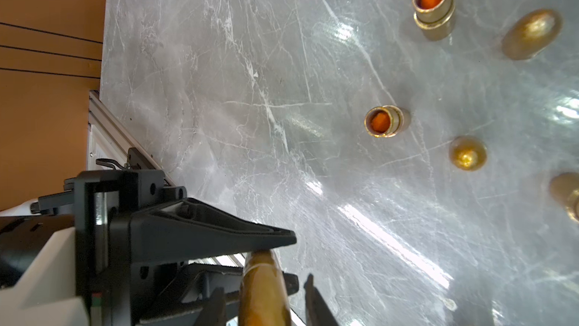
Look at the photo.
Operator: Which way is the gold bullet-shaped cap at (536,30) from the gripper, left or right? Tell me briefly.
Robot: Right.
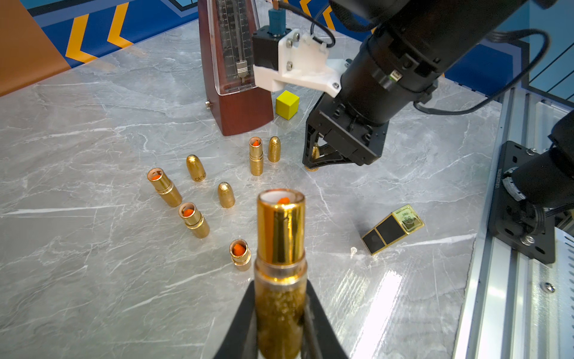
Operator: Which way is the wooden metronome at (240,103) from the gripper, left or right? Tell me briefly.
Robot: Left.
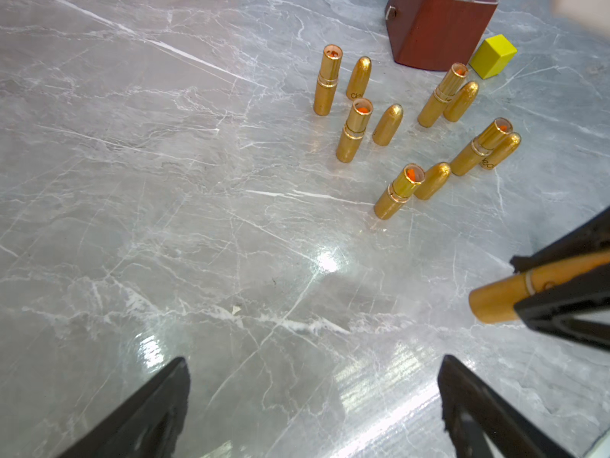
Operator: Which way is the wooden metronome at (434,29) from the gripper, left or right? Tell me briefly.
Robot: Right.
